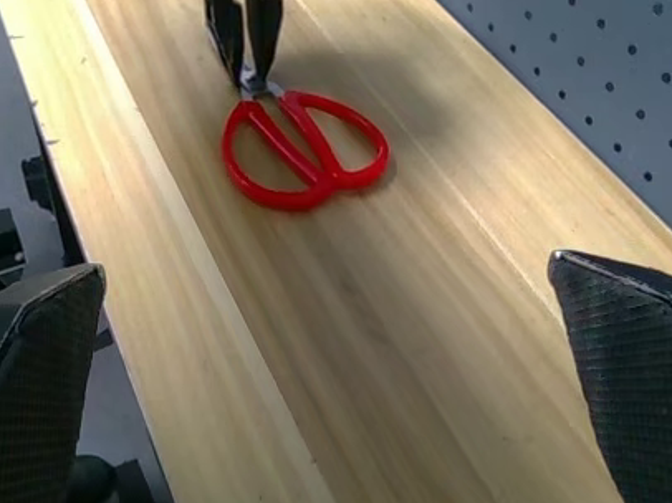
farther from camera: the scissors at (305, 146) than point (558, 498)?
yes

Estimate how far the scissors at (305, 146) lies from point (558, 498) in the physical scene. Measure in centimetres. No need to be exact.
21cm

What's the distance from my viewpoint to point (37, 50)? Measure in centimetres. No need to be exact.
37cm

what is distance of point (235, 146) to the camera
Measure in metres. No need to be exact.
0.35m

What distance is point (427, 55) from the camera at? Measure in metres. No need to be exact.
0.43m

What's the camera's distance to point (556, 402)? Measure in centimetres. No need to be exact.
28cm

